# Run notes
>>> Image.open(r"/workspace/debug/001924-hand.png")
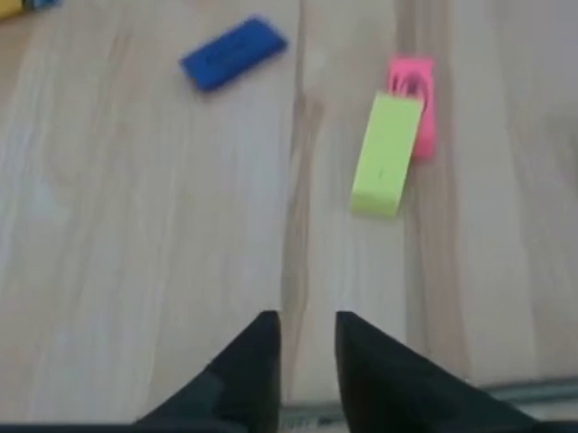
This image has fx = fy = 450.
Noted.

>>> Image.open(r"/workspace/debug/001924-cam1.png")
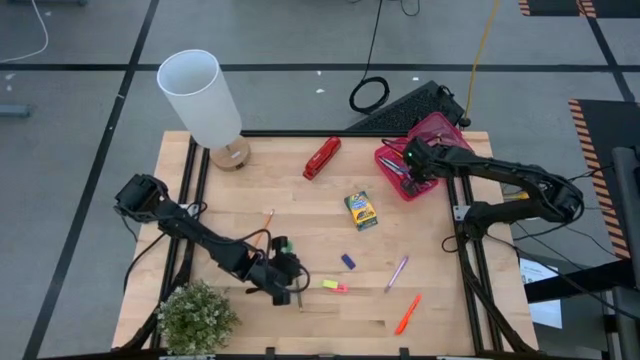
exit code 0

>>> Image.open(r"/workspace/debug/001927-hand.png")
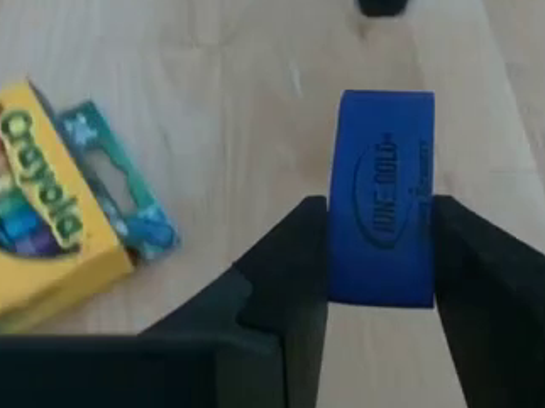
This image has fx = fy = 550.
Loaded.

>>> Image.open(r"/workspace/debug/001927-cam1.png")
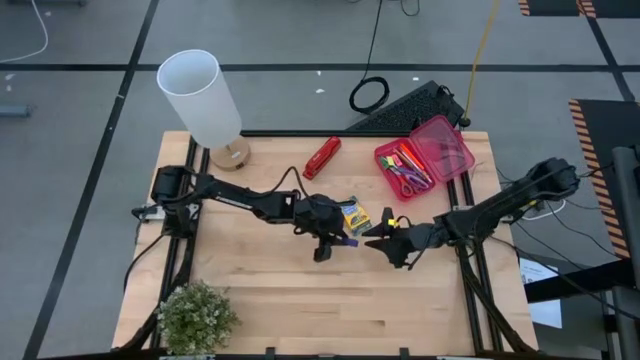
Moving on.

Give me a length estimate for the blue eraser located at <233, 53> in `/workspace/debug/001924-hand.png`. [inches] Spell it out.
Two inches
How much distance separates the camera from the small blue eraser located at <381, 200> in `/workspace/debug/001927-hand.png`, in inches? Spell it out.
Four inches
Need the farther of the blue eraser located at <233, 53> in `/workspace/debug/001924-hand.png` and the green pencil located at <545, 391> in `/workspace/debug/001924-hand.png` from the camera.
The blue eraser
